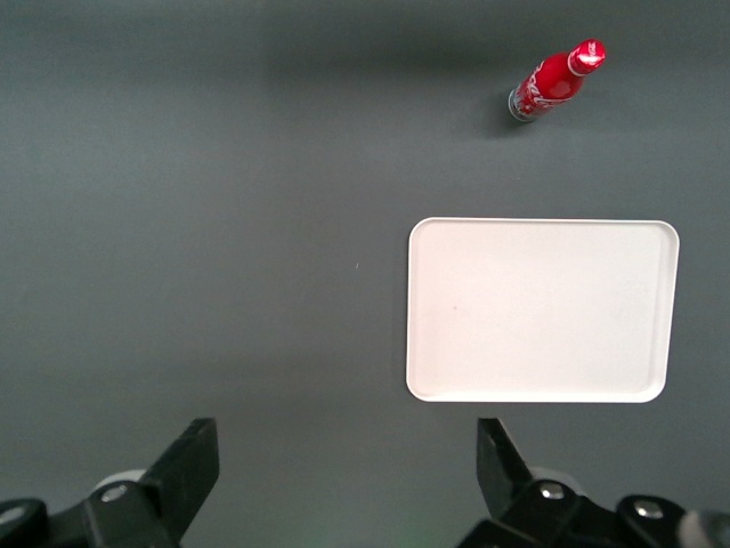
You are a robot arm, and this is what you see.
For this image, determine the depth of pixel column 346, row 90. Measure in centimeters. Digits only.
59.2
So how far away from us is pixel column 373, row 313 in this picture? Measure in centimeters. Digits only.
62.9
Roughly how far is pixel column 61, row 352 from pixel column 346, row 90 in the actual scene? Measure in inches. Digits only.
21.8
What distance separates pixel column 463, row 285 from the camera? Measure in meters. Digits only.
0.625
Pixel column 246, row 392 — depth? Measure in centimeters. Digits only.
64.3
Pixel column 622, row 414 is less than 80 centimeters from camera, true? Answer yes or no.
Yes.
